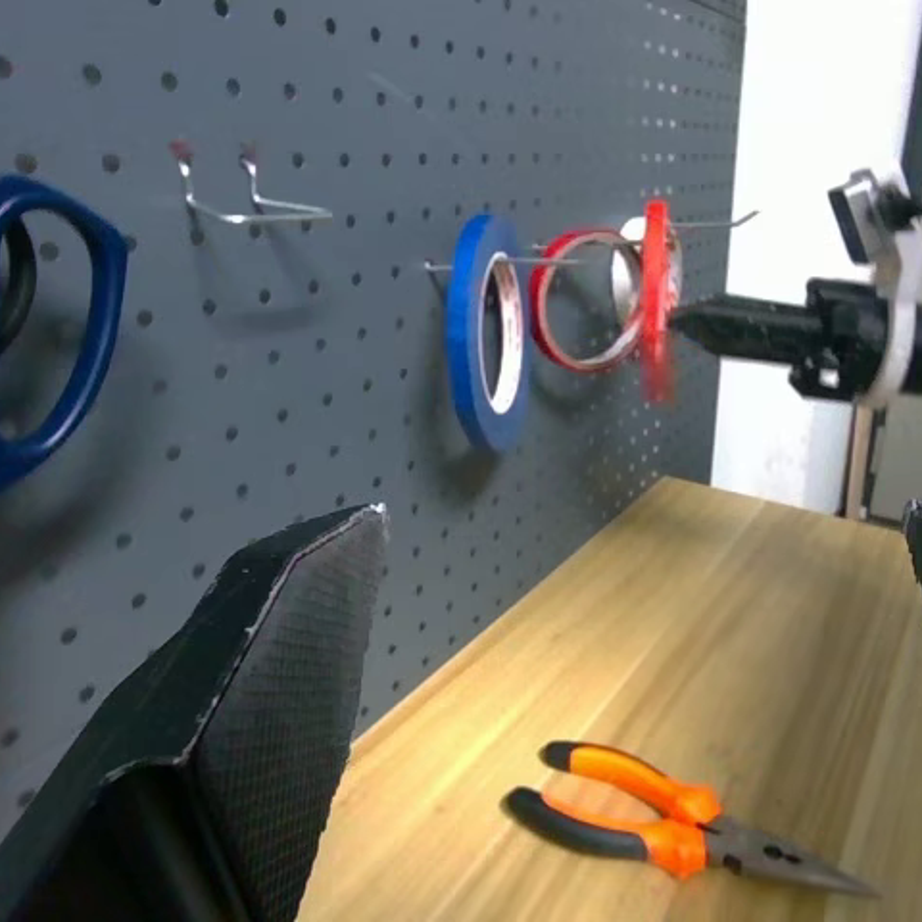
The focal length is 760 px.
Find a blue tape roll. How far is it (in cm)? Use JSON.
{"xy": [490, 412], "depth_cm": 36.8}
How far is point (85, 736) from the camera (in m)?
0.061
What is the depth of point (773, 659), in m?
0.480
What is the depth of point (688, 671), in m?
0.465
